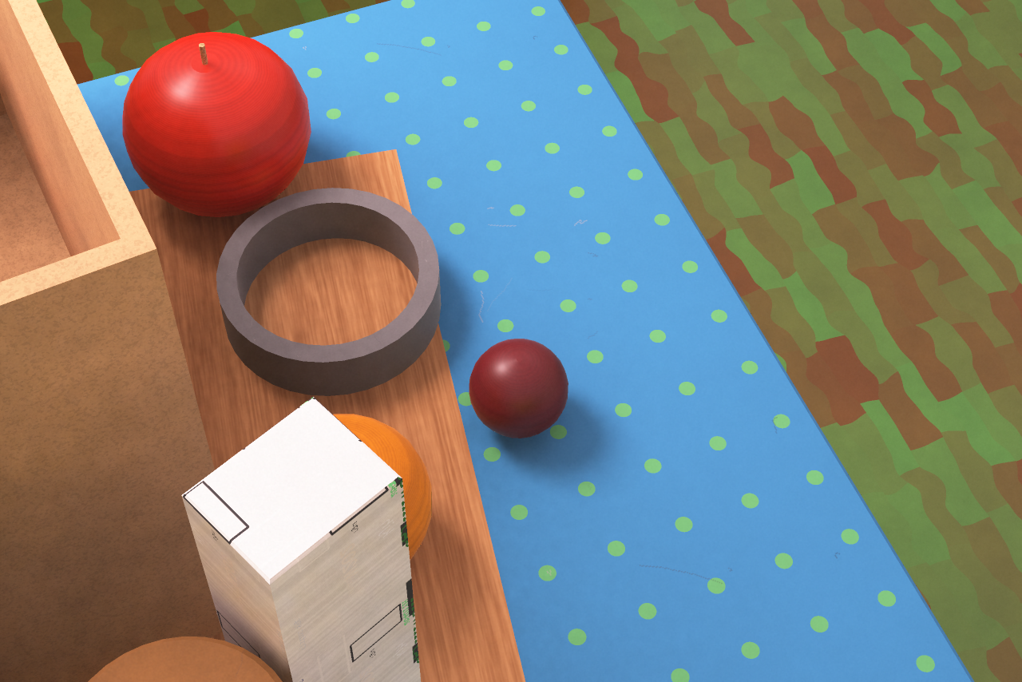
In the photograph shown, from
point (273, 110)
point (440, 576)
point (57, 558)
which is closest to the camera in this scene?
point (57, 558)

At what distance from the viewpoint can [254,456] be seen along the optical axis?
0.440 metres

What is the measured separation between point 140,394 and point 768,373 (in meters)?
0.296

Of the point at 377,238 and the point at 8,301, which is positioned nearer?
the point at 8,301

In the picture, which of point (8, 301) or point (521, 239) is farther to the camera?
point (521, 239)

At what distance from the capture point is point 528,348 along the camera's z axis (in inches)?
25.90

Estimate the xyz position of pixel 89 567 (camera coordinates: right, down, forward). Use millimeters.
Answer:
(-139, 75, 553)

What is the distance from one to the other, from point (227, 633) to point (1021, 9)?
149.8cm

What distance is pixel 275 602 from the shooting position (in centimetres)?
42.6

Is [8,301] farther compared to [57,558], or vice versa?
[57,558]

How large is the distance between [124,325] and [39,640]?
0.157 metres

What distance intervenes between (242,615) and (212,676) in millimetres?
20

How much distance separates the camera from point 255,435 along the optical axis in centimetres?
67.9

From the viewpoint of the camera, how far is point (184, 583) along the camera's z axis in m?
0.588

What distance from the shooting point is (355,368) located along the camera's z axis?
0.678m

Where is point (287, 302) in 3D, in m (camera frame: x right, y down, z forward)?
(-0.096, -0.017, 0.719)

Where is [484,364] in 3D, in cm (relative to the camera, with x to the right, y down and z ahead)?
(-1.1, 0.9, 65.8)

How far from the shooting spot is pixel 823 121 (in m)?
1.683

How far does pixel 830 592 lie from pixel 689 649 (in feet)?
0.198

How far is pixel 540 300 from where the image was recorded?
72.0 cm

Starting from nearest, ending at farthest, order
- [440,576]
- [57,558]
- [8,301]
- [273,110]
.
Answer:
[8,301] → [57,558] → [440,576] → [273,110]

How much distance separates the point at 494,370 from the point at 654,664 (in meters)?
0.128

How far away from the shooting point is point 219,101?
0.691 metres
